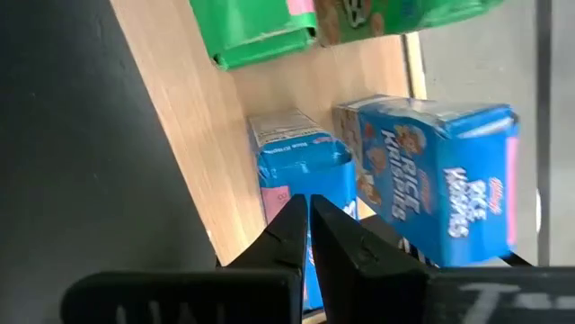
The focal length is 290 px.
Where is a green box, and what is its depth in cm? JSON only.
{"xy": [254, 31], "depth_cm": 9.3}
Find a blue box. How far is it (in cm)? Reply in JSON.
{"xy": [434, 148], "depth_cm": 12.7}
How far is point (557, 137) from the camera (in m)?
1.314
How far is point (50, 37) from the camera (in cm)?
22.5
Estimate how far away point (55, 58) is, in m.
0.230
